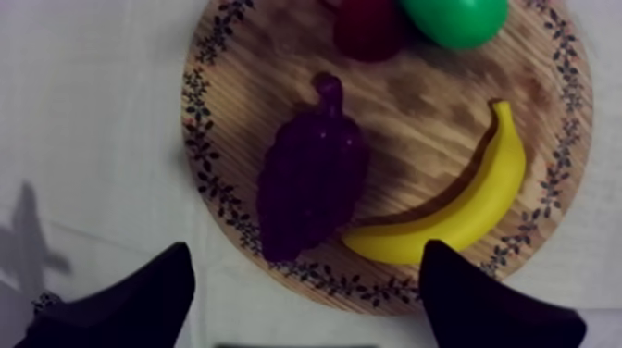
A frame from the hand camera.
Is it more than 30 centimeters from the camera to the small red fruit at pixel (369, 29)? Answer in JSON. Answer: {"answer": false}
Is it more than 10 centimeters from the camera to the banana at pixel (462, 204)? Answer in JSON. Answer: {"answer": true}
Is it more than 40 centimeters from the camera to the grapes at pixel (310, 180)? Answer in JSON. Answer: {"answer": false}
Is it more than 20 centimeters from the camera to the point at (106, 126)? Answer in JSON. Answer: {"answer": true}
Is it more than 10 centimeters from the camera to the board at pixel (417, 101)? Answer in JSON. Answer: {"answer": true}
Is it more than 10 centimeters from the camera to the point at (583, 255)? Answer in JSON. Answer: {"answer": true}
